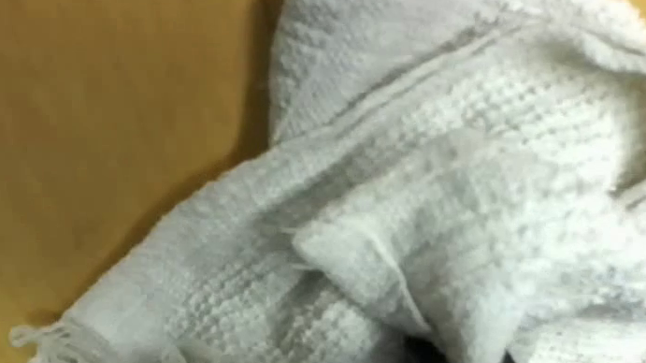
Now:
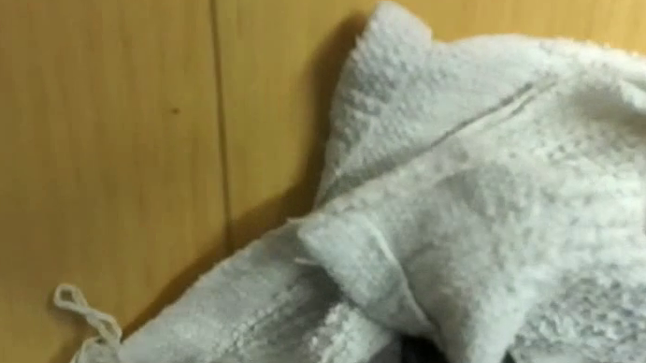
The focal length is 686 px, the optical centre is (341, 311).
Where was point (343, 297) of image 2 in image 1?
moved
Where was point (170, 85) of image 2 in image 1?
out of view
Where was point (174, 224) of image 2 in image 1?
out of view
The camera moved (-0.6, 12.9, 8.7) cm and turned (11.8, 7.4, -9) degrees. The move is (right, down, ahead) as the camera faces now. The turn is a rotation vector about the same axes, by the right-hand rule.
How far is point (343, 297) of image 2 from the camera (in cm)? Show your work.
Same point in image 1: it moved, so can't triangulate
Depth ≈ 15.6 cm
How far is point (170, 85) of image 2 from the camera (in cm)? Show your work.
Same point in image 1: out of view, so can't triangulate
Depth ≈ 15.0 cm
